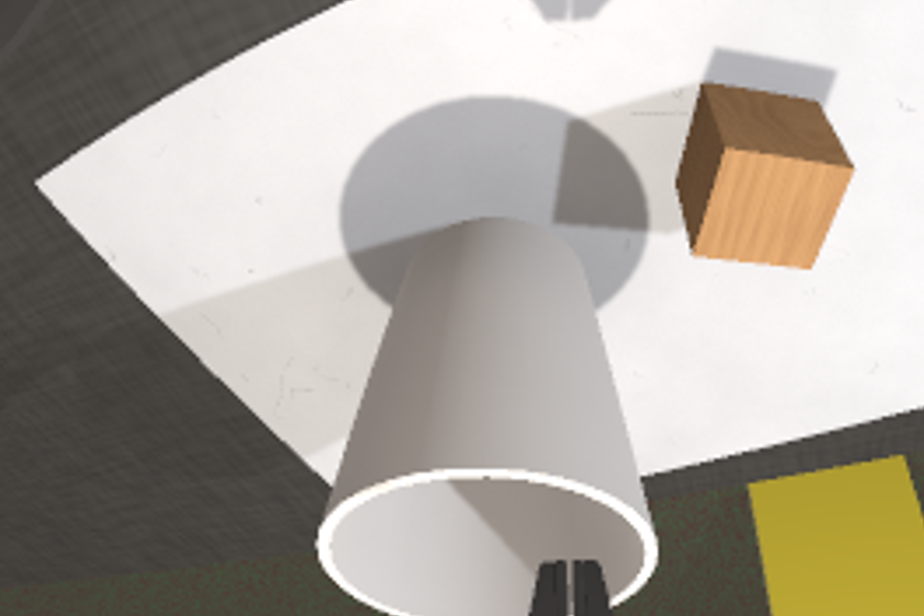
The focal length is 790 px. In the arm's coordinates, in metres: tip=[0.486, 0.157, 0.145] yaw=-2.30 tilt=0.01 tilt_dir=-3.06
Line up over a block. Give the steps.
Block: at (761, 176)
Spot straight below the gripper: (552, 143)
Error right in the image ≈ 0.049 m
Error up in the image ≈ 0.011 m (measured parallel to the ground, though from here the point appears below the landing spot)
Image right, in the arm's axes = (cos(yaw), sin(yaw)) = (cos(-2.30), sin(-2.30)) = (-0.666, -0.746)
Image up, in the arm's axes = (-sin(yaw), cos(yaw)) = (0.746, -0.666)
Move = error right × image right + error up × image up = 0.049 × (-0.666, -0.746) + 0.011 × (0.746, -0.666) = (-0.024, -0.044) m
Target = tip + move = (0.486, 0.157) + (-0.024, -0.044) = (0.462, 0.113) m
Distance to move = √((-0.024)² + (-0.044)²) = 0.050 m
Lined up before moving (within 0.02 m)? 0.050 ≥ 0.02, so no
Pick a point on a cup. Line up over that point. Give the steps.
Cup: at (488, 404)
Spot straight below the gripper: (552, 143)
Error right in the image ≈ -0.016 m
Error up in the image ≈ -0.015 m
Image right, in the arm's axes = (cos(yaw), sin(yaw)) = (cos(-2.30), sin(-2.30)) = (-0.666, -0.746)
Image up, in the arm's axes = (-sin(yaw), cos(yaw)) = (0.746, -0.666)
Move = error right × image right + error up × image up = -0.016 × (-0.666, -0.746) + (-0.015) × (0.746, -0.666) = (-0.001, 0.022) m
Target = tip + move = (0.486, 0.157) + (-0.001, 0.022) = (0.485, 0.179) m
Distance to move = √((-0.001)² + 0.022²) = 0.022 m
Lined up before moving (within 0.02 m)? 0.022 ≥ 0.02, so no
